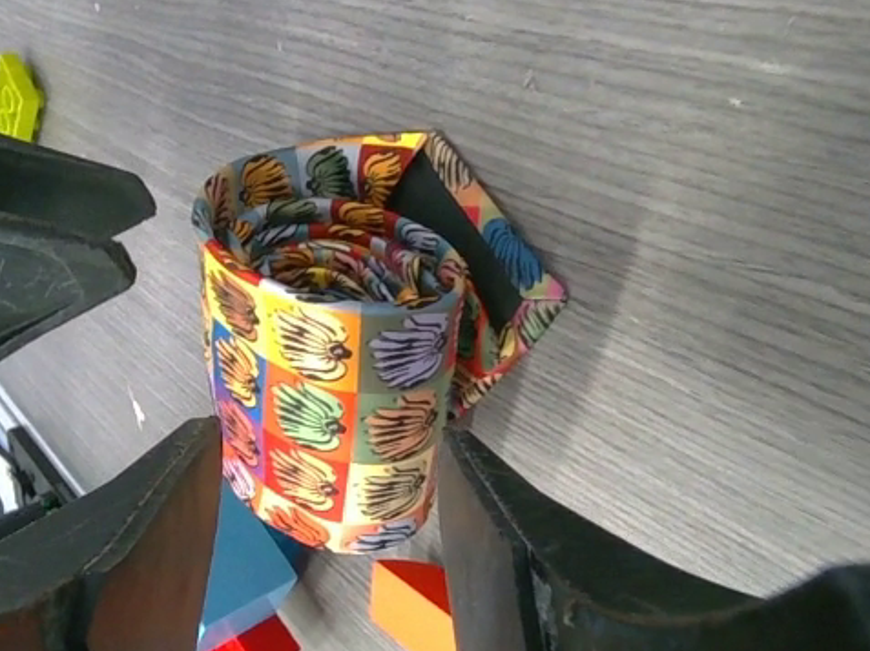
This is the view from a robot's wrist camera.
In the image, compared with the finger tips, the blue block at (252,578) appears lower.
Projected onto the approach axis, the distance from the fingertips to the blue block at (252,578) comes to 3 centimetres.
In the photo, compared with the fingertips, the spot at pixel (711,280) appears higher.
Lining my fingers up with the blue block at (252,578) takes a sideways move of 3 centimetres to the left.
